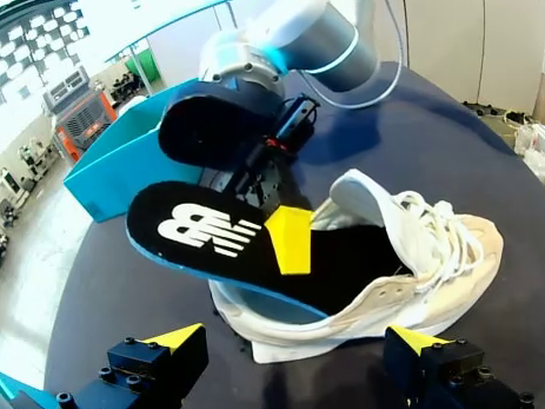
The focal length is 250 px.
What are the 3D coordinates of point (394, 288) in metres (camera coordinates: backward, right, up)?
(-0.137, 0.077, -0.052)

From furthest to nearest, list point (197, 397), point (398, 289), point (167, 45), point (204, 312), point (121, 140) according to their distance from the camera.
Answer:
point (167, 45), point (121, 140), point (204, 312), point (197, 397), point (398, 289)

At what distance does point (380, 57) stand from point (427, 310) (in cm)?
220.2

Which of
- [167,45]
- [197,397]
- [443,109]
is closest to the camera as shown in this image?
[197,397]

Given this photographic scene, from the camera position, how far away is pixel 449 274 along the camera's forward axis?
0.150m

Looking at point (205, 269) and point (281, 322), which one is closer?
point (205, 269)

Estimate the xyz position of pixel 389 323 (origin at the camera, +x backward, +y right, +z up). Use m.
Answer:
(-0.160, 0.089, -0.090)

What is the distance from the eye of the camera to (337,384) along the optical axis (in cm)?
17.7

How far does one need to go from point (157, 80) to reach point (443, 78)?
473.9cm

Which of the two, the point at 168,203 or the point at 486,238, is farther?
the point at 486,238

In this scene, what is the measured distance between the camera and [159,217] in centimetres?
12.3

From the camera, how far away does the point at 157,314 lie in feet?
0.929

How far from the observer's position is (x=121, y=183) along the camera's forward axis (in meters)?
0.420

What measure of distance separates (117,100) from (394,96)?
7.266 metres

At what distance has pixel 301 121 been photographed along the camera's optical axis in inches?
6.87

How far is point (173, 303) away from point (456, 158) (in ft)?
1.627

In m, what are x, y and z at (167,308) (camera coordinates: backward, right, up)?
(-0.285, -0.140, -0.130)

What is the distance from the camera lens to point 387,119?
0.469m

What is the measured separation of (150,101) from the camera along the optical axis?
2.162ft

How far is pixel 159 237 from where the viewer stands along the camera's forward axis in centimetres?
11.5

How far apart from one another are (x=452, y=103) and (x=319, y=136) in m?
0.393

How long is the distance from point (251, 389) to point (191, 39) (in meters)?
2.647

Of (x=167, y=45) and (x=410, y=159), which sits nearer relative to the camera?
(x=410, y=159)
